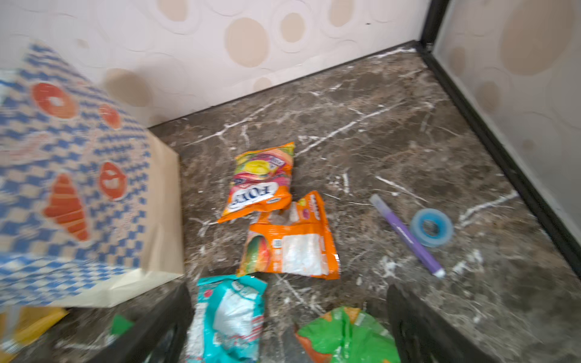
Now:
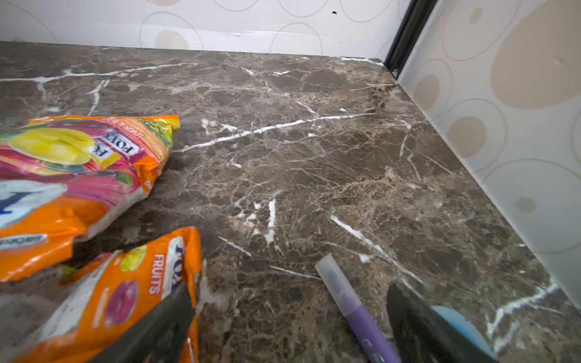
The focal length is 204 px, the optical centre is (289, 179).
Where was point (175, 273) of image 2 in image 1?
[316, 206]
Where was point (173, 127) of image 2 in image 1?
[292, 147]
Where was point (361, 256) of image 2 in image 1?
[393, 193]
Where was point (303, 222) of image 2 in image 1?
[362, 181]
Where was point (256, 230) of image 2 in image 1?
[339, 188]
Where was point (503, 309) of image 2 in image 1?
[472, 208]
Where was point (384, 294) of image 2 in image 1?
[404, 208]
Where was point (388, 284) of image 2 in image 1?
[407, 203]
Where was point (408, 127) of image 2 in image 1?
[430, 107]
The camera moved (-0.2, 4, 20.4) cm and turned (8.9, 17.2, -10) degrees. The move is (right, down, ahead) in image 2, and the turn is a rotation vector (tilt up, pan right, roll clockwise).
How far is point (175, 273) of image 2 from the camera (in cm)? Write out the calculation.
In image 1: (316, 206)
Lens distortion: small, but non-square pixels can throw off triangulation
Estimated depth ≈ 11.6 cm
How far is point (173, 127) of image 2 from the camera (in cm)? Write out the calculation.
In image 1: (292, 147)
Lens distortion: small
Without the rotation = (292, 147) rotated by (-8.9, -17.2, 10) degrees = (233, 174)
Shift in x = 233 − 173 = 60 px
Pixels from centre = 233 − 289 = -56 px
Depth = (focal length × move right − pixels from centre × move ahead) / shift = (204 × (-0.2) − (-56) × 20.4) / 60 = (-40.8 − (-1142.4)) / 60 = 1101.6 / 60 = 18.4 cm
